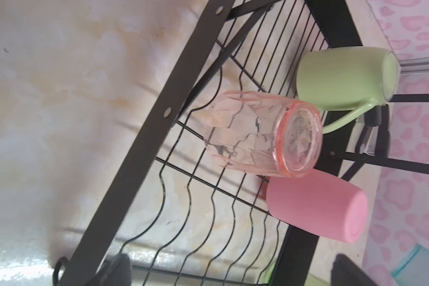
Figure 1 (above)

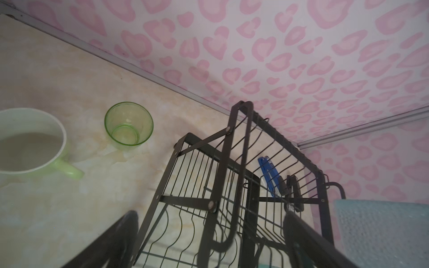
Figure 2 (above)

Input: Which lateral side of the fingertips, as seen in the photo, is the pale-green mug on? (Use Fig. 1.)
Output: Right.
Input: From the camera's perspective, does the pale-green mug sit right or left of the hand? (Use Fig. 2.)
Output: Left.
